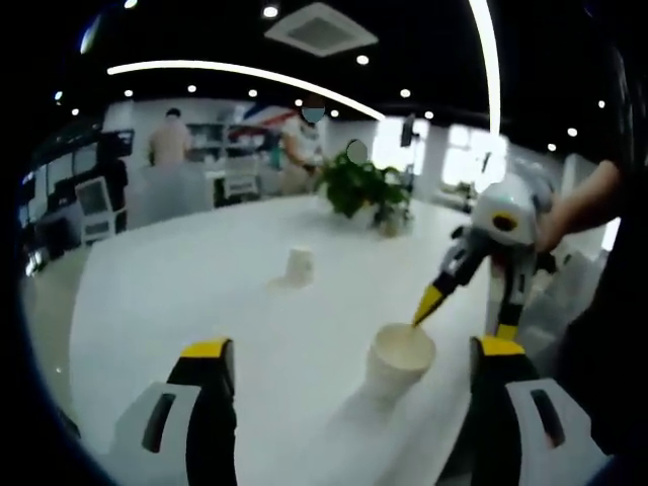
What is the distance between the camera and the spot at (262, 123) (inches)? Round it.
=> 176 inches
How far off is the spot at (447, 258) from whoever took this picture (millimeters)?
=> 223 millimeters
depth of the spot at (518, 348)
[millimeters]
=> 69 millimeters
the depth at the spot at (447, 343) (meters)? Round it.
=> 0.35 meters
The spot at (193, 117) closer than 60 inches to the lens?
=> no
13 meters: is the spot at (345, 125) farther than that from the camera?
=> no
